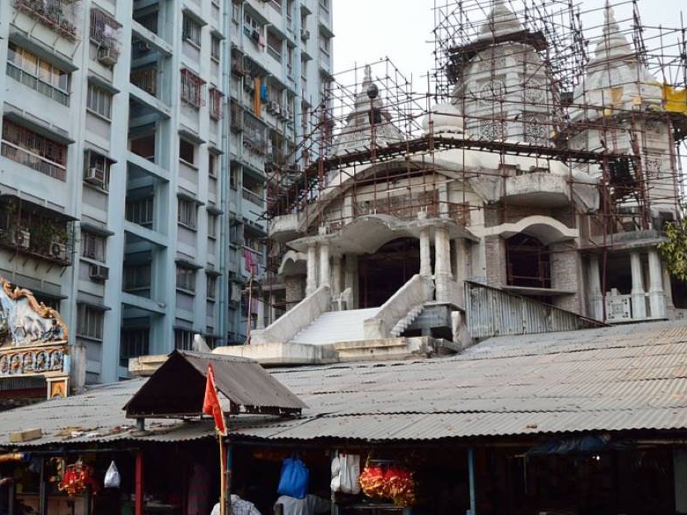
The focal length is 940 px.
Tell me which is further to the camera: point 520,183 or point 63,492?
point 520,183

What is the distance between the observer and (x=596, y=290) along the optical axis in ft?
94.0

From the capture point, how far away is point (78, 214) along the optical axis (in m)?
29.0

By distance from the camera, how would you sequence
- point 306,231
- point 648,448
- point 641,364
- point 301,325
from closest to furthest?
point 648,448, point 641,364, point 301,325, point 306,231

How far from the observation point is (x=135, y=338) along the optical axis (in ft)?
111

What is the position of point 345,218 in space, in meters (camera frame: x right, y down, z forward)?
(0.07, -1.23, 29.80)

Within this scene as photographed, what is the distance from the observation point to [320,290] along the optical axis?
27.3 m

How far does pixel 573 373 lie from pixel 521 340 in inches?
284

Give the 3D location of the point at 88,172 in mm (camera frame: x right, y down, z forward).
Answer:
(-8029, -2690, 29620)

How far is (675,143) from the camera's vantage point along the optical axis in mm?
37400

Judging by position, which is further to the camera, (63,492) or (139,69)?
(139,69)

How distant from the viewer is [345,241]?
28235 millimetres

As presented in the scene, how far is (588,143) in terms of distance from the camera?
37.8 m

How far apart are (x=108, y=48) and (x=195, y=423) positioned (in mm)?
19657

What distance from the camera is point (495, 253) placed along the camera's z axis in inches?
1097

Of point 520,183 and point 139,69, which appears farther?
point 139,69

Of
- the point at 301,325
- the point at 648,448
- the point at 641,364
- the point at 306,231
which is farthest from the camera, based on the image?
the point at 306,231

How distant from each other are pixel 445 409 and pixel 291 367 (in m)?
9.24

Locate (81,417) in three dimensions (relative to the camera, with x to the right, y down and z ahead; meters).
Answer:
(-4.71, 2.88, 16.89)

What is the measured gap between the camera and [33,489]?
691 inches

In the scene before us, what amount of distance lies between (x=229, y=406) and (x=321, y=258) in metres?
15.1

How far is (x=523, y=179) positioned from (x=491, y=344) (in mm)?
7461

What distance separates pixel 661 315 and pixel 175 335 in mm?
16460
